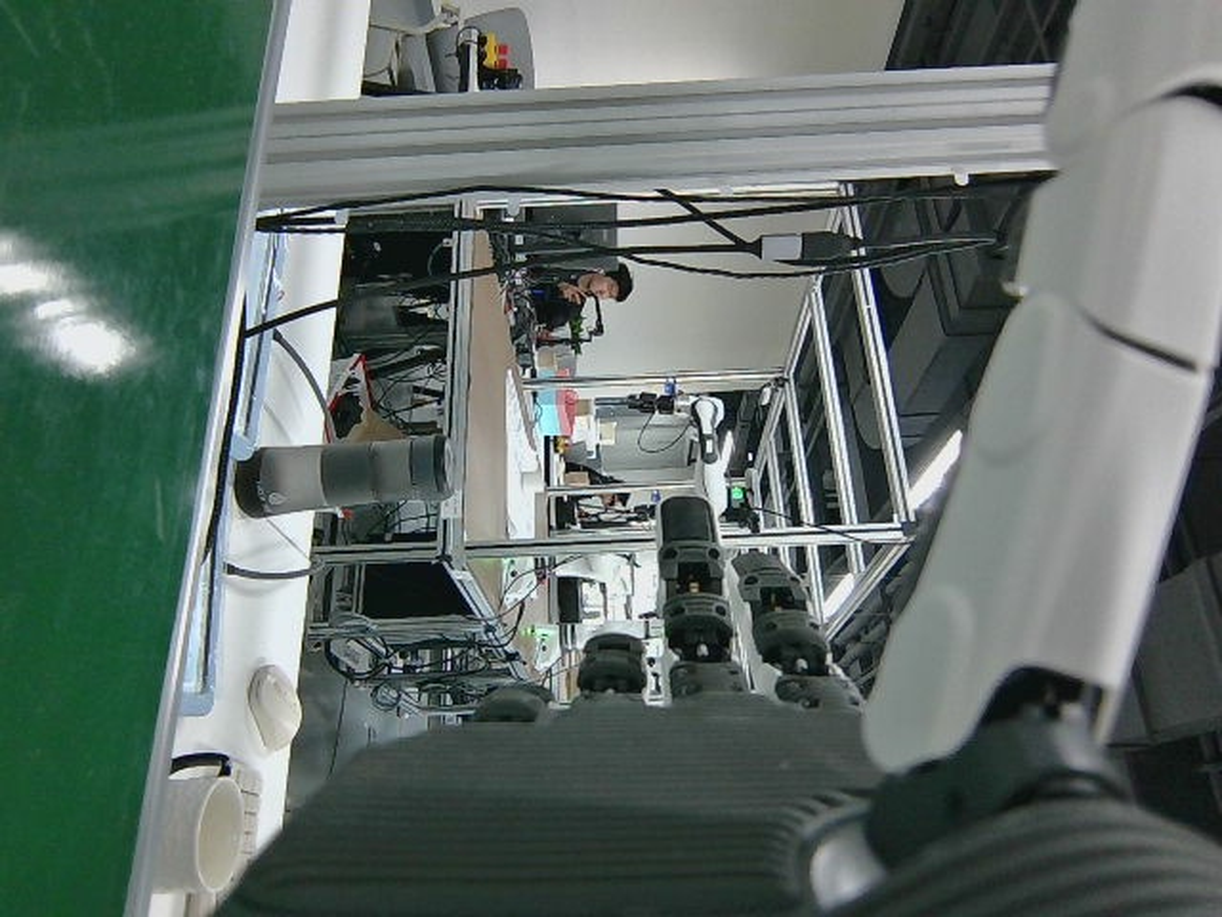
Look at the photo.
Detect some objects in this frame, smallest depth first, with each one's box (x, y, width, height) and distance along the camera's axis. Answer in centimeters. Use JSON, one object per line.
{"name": "white mug", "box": [155, 776, 89, 116], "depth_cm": 70.0}
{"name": "gray cylindrical bottle", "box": [235, 436, 218, 82], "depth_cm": 95.8}
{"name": "white computer mouse", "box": [248, 665, 54, 86], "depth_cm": 99.1}

